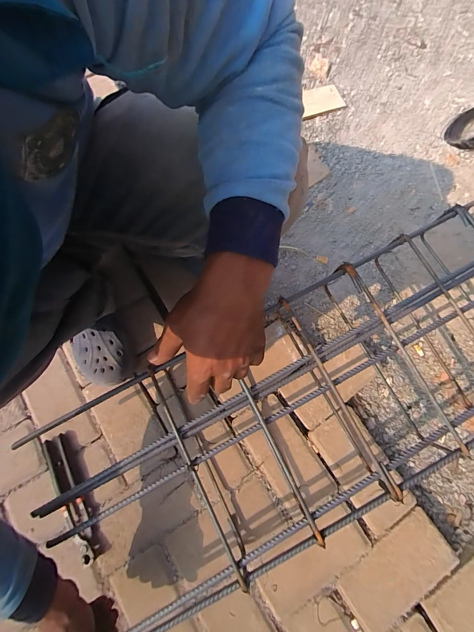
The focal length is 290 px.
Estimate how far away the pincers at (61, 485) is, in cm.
54.0
